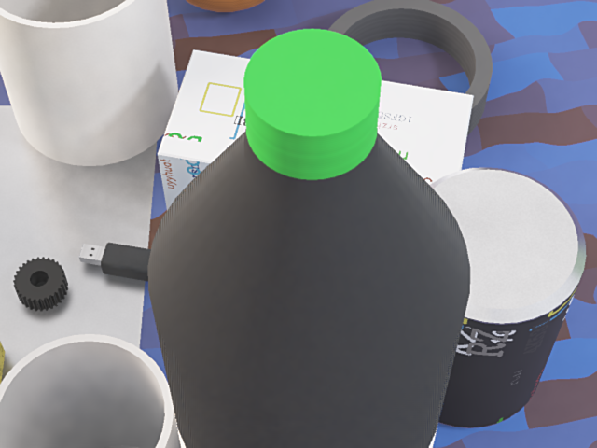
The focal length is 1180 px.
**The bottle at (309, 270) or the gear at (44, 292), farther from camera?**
The gear

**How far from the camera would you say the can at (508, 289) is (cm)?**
45.8 centimetres

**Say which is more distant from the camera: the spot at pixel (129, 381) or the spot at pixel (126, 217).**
The spot at pixel (126, 217)

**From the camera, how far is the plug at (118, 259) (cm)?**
58.0 centimetres

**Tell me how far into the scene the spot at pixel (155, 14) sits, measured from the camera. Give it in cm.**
56.9 centimetres

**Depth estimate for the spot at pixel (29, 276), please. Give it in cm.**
57.6 centimetres

